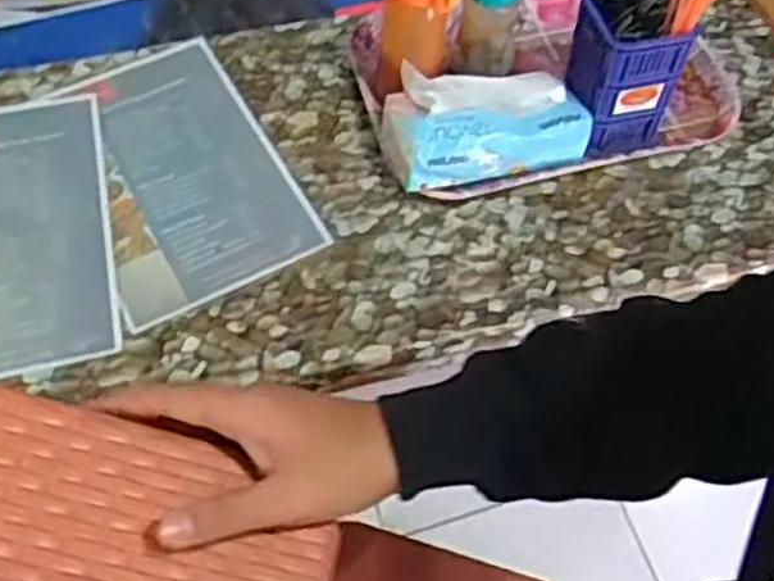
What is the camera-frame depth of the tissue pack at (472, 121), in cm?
97.4
